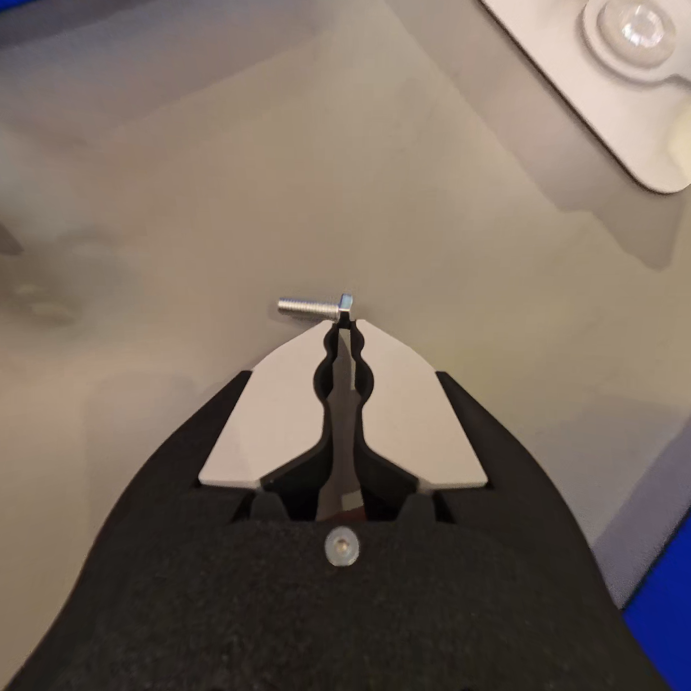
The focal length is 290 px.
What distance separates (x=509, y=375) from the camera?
17.0 centimetres

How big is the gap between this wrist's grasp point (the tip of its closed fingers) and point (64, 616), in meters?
0.119

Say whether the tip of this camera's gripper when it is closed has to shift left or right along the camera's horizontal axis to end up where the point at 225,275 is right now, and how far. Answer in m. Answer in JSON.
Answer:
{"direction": "left", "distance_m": 0.065}

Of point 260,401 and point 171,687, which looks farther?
point 260,401

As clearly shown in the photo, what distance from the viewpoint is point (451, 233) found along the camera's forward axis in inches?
7.13

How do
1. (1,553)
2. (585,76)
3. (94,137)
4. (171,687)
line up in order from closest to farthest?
(171,687) < (1,553) < (94,137) < (585,76)

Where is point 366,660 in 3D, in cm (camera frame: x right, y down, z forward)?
(0.3, 4.1, 3.8)

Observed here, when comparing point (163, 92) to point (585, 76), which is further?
point (585, 76)

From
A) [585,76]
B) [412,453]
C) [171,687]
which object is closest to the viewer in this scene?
[171,687]

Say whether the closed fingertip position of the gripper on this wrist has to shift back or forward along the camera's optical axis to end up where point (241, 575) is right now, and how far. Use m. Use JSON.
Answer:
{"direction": "back", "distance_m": 0.098}

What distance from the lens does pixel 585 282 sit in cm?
18.8

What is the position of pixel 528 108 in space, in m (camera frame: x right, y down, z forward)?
(0.130, -0.168, 0.206)

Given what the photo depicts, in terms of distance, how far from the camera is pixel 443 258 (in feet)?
0.583

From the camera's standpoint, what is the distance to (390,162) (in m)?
0.184

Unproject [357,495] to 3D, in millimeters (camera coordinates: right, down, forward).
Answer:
(6, 77, 149)

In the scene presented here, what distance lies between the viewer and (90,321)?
0.478ft

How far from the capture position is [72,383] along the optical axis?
0.459 feet

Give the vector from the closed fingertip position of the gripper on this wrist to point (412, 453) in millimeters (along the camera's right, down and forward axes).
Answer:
(17, 35, -74)

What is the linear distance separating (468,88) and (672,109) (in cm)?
16.0

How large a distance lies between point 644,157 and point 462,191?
14.3 centimetres

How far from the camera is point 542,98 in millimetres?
209

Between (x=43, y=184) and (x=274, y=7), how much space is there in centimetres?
18.3

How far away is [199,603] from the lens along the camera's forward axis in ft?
0.140

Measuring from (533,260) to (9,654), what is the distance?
0.325 m

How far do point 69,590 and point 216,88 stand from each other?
272mm

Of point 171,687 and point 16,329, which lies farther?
point 16,329

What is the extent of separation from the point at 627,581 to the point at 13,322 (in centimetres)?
34.6
